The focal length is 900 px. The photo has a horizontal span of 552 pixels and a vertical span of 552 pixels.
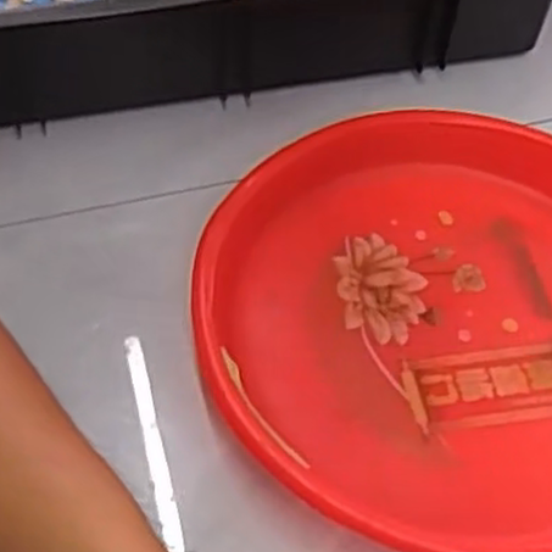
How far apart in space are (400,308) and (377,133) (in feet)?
0.35

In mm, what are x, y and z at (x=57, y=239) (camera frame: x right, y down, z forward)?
(-121, -21, 494)

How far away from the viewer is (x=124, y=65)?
51.4 cm

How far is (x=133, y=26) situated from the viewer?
0.48 m

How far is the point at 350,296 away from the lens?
48.0cm

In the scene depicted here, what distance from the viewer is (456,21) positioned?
21.43 inches

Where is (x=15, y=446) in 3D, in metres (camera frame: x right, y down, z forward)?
(-0.100, 0.065, 0.348)

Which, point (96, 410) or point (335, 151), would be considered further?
point (335, 151)

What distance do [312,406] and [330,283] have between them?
2.90 inches

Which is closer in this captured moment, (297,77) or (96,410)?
(96,410)

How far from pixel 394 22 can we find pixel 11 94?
9.14 inches

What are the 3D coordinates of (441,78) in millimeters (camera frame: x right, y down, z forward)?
(107, -128, 579)

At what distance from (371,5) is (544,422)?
0.25 metres

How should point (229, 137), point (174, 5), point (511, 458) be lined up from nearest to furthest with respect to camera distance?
1. point (511, 458)
2. point (174, 5)
3. point (229, 137)

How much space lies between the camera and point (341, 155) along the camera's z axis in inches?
20.16

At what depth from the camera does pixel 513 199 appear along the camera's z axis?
20.06 inches

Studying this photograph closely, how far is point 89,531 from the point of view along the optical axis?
1.074 feet

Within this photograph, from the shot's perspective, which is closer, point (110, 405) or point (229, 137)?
point (110, 405)

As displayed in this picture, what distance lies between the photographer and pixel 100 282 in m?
0.48

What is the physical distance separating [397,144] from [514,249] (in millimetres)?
88

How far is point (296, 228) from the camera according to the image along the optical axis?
48.9 cm

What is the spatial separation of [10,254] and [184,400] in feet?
0.43

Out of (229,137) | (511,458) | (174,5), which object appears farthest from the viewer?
(229,137)
